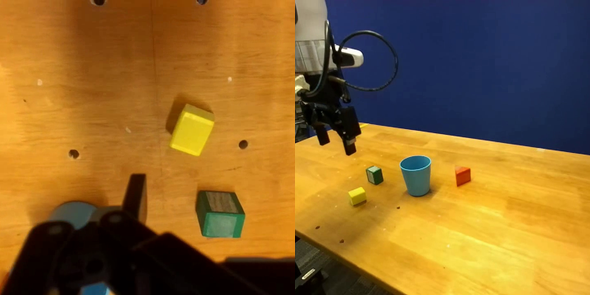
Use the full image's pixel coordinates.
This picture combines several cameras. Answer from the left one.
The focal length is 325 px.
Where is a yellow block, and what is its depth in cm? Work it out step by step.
Location: (192, 131)
Opposite edges: (182, 152), (201, 108)
Apparent size = √((201 - 182)² + (152 - 108)²) = 48 px
Physical size ≈ 3.9 cm
Depth = focal length × physical size / apparent size = 325 × 3.9 / 48 = 26.4 cm
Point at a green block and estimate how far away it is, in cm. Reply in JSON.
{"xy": [221, 215], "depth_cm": 28.0}
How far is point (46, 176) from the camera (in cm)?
30.4
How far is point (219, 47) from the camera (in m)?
0.27
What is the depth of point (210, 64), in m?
0.27
